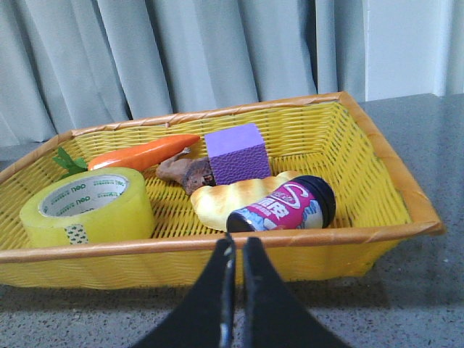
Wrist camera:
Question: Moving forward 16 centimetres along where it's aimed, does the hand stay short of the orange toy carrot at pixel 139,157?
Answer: Yep

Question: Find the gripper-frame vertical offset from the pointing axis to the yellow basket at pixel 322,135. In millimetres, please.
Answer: 48 millimetres down

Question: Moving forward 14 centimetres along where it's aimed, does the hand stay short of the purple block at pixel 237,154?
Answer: Yep

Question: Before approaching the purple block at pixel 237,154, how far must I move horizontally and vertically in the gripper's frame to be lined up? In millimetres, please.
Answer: 6 millimetres right, 43 millimetres down

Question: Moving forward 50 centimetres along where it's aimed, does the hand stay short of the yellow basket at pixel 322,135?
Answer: Nope

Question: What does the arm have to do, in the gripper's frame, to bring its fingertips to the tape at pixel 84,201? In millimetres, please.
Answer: 157 millimetres left, 97 millimetres down, 246 millimetres forward

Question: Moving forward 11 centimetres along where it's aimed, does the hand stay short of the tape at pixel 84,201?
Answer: Yep

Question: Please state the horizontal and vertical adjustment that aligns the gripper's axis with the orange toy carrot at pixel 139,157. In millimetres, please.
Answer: 115 millimetres left, 75 millimetres down

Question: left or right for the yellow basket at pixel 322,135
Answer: Right

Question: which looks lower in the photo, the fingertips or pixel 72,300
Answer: Pixel 72,300

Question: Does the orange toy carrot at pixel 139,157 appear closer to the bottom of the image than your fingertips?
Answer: Nope

